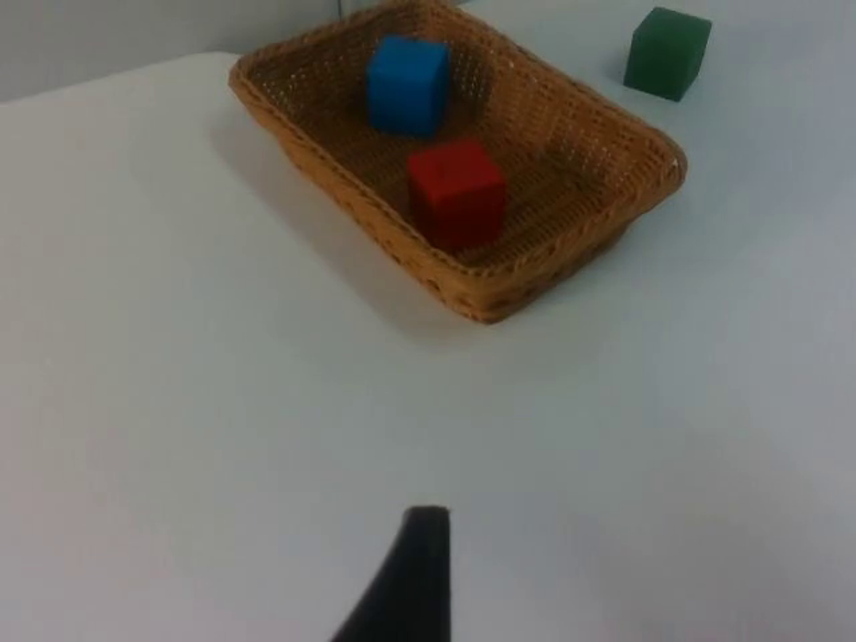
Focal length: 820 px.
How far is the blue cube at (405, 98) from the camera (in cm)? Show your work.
Physical size ~ 7.0 cm
Endpoints: (399, 135), (415, 39)
Size in the image = sqrt((415 - 399)**2 + (135 - 39)**2) = 97 px
Depth = focal length * physical size / size in the image = 820 * 7.0 / 97 = 59.2 cm
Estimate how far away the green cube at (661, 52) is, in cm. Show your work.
Physical size ~ 5.9 cm
Endpoints: (631, 44), (701, 63)
Size in the image = sqrt((701 - 631)**2 + (63 - 44)**2) = 73 px
Depth = focal length * physical size / size in the image = 820 * 5.9 / 73 = 66.3 cm
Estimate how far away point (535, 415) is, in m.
0.475
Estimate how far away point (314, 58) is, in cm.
62.4
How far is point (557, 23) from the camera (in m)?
0.759
